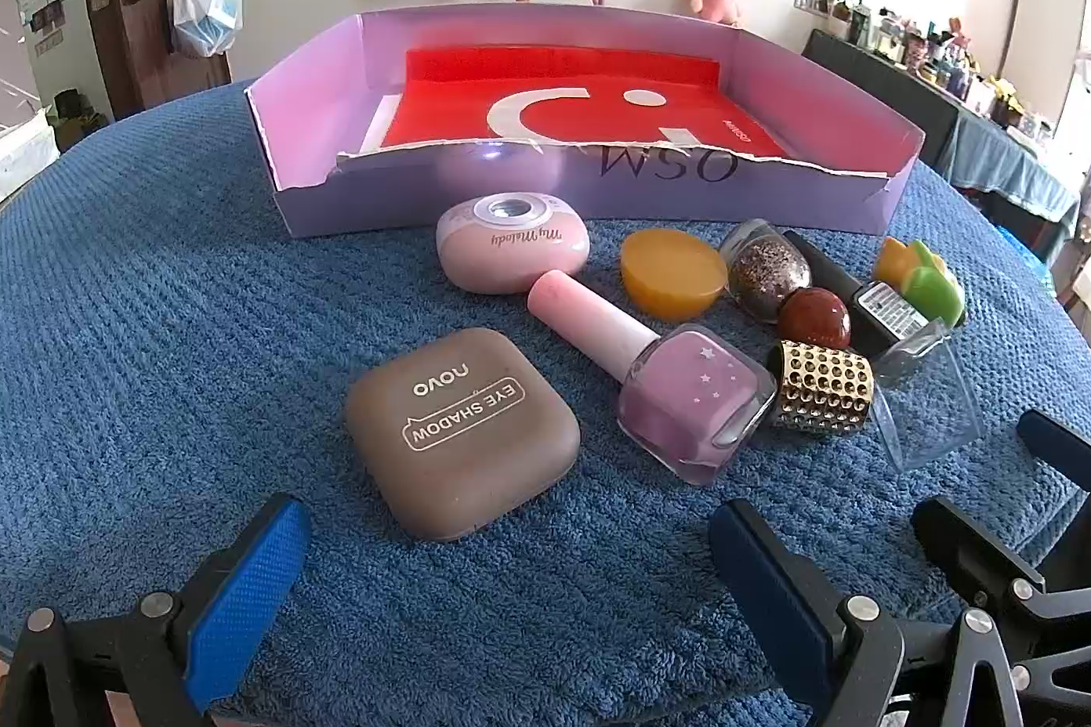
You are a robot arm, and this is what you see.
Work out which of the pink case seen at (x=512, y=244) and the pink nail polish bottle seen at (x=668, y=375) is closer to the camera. The pink nail polish bottle.
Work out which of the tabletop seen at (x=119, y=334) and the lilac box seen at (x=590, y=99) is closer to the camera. The tabletop.
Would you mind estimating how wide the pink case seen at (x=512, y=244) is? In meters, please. Roughly 0.050m.
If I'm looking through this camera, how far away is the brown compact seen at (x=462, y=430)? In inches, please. Roughly 4.2in.
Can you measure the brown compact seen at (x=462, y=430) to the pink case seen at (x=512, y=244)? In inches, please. Roughly 2.6in.
